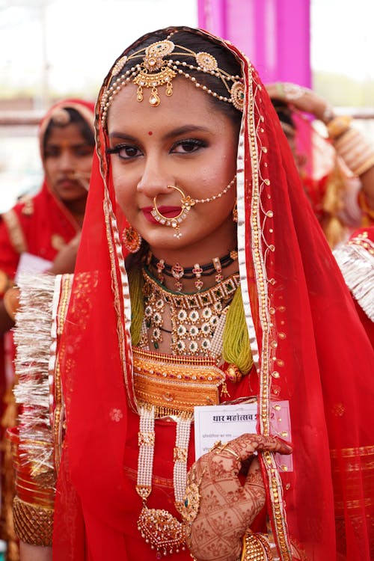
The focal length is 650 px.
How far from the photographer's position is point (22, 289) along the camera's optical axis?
1.57 meters

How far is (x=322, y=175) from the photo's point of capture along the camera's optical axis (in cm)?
294

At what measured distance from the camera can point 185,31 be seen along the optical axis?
1.38m

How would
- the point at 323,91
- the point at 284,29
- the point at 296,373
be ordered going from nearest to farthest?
the point at 296,373 → the point at 284,29 → the point at 323,91

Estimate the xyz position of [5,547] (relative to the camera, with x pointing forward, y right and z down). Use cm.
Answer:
(311, -86, 127)

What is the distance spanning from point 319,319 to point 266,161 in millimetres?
336

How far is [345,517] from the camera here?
4.18 feet

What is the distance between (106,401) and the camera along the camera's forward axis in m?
1.37

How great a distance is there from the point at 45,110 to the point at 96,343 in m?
3.08

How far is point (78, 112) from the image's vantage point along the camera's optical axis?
119 inches

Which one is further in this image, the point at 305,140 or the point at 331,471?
the point at 305,140

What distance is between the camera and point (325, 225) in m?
2.90

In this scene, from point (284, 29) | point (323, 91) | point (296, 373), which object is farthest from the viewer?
point (323, 91)

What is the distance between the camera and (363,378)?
4.31 feet

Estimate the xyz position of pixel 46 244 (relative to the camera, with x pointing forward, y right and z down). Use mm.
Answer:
(3158, -679, -176)

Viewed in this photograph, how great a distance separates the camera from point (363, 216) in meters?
2.88

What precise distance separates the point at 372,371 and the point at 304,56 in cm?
187

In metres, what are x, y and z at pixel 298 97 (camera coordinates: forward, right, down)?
(2.62, 0.45, -0.73)

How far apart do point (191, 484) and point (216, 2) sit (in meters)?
2.12

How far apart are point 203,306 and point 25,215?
203 centimetres

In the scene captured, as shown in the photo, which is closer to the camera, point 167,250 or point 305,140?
point 167,250

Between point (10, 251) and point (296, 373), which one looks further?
point (10, 251)

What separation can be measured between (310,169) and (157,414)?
5.88 feet
